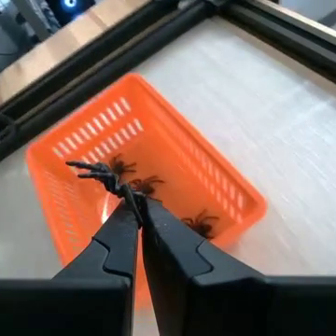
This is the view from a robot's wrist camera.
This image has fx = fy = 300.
Depth order question: does the point at (16, 221) come after the point at (39, 160) going away from the camera? (yes/no)
=> yes
Need to know how much deeper the point at (176, 59) is than the point at (241, 319). Give it in cm. A rough figure will do.
=> approx. 28 centimeters
I'm checking: the point at (116, 64) further than 50 centimeters from the camera? (yes/no)
=> no
From where this photo was taken, how far away is the point at (125, 73) in cm? A rough figure will do.
=> approx. 33 centimeters
Work out how far the point at (208, 248) is from the camera's viewpoint. Give it in cm. A rough figure will do.
=> approx. 7 centimeters
